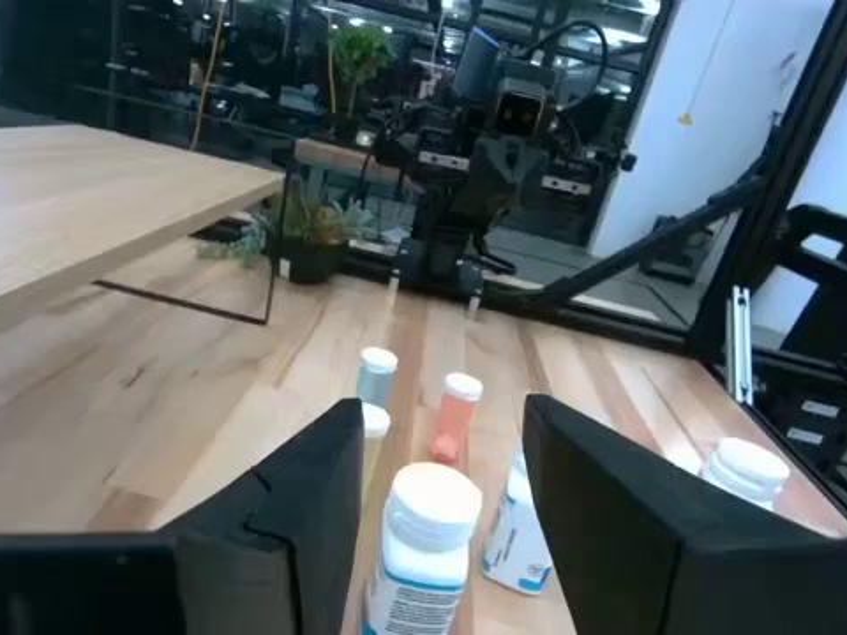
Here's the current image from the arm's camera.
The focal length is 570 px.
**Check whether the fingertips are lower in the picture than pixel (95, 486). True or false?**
False.

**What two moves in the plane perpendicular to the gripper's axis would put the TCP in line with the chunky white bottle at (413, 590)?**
1 mm left; 128 mm down.

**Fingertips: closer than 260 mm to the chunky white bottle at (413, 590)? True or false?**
True.

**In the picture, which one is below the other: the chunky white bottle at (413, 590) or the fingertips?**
The chunky white bottle at (413, 590).

